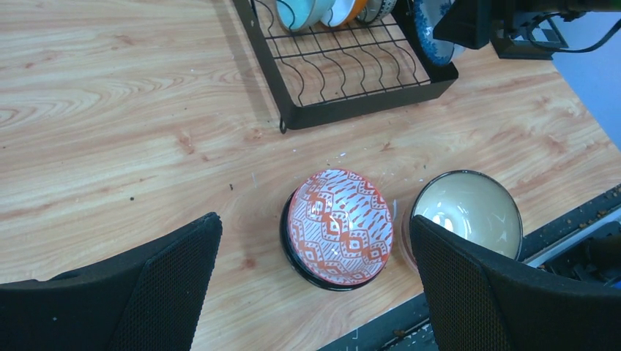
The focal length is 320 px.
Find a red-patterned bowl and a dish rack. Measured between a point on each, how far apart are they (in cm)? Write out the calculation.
Red-patterned bowl: pixel (339, 221), depth ≈ 36.5 cm
Dish rack: pixel (350, 71), depth ≈ 51.9 cm
Offset in the image plane ≈ 22.8 cm
Depth offset = 51.9 - 36.5 = 15.4 cm
Straight-line distance = √(offset in the image plane² + depth offset²) = √(22.8² + 15.4²) = 27.5 cm
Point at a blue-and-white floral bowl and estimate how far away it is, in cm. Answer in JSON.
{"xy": [441, 50], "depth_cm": 42.2}
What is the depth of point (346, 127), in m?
0.473
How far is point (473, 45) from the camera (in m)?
0.348
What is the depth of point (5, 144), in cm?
34.2
